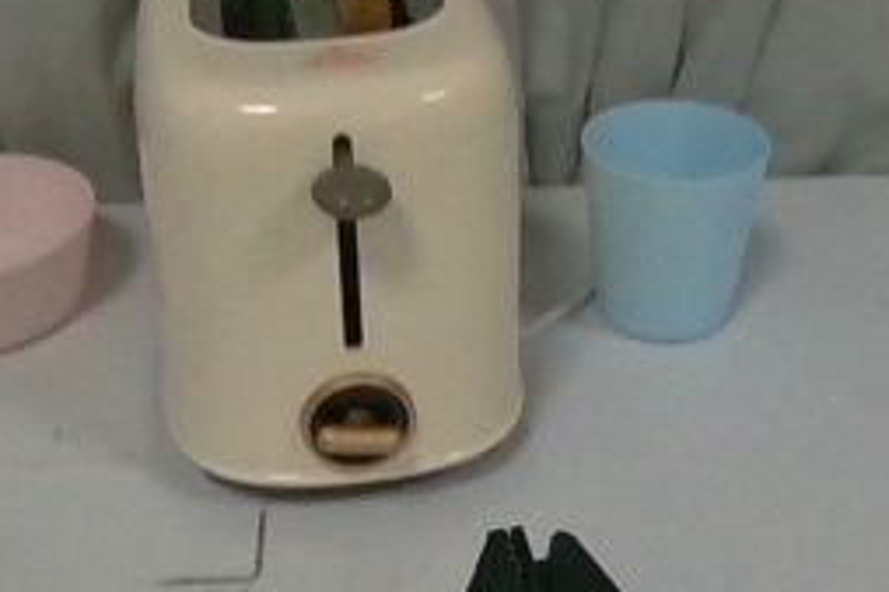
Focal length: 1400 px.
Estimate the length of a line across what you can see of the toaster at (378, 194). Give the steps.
Actual size ≈ 12.6 cm
Edge pixels: (146, 198), (520, 193)
Size in pixels = √((520 - 146)² + (198 - 193)²) = 374 px
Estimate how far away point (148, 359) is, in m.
0.593
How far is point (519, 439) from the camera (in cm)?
53.8
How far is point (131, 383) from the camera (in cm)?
57.9
